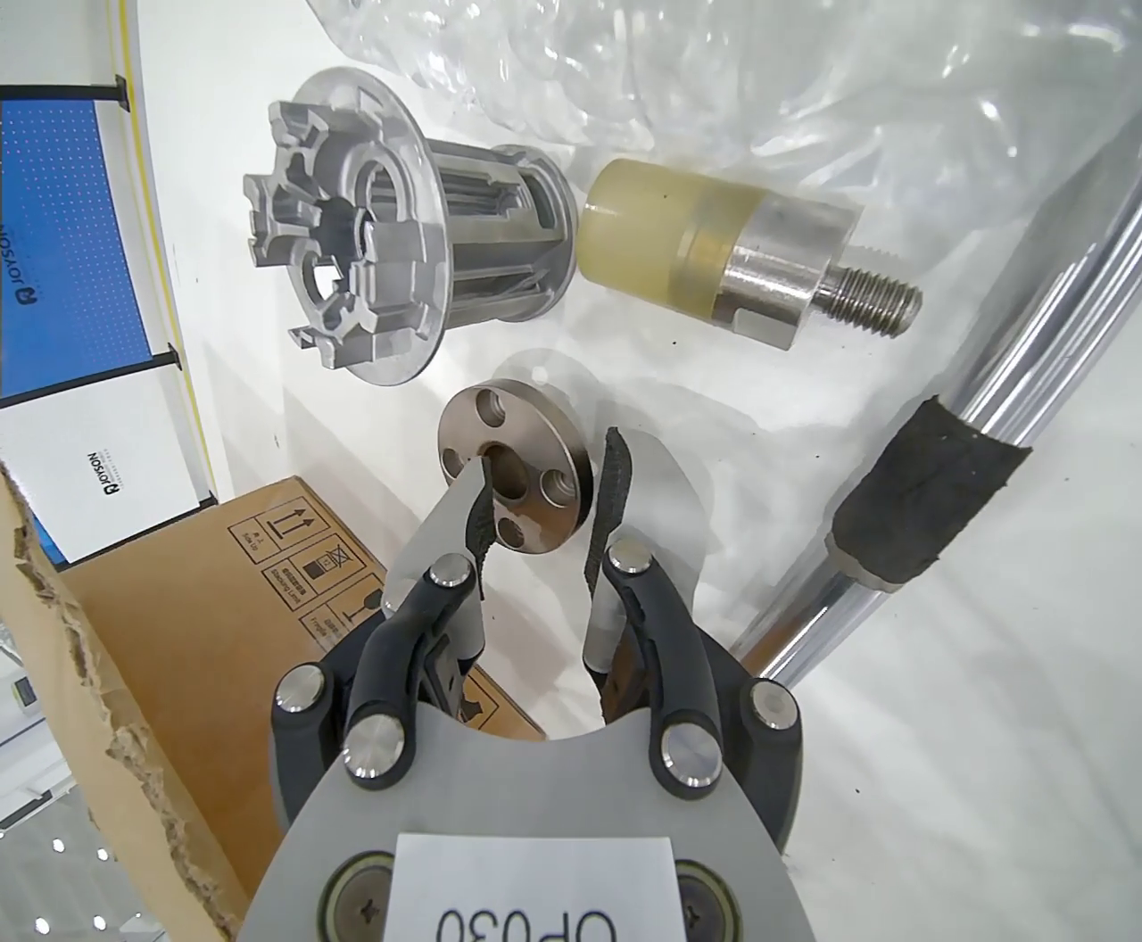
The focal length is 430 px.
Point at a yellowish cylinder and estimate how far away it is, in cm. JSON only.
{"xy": [660, 234], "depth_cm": 7.6}
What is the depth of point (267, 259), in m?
0.092
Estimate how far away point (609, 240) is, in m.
0.081
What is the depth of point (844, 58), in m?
0.064
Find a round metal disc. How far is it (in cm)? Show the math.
Location: (505, 423)
Edge pixels: (460, 392), (576, 529)
Span in pixels = √((576 − 460)² + (529 − 392)²) = 180 px
Physical span ≈ 5.2 cm
Distance from the camera = focal length × physical span / span in pixels = 430 × 5.2 / 180 = 12.4 cm
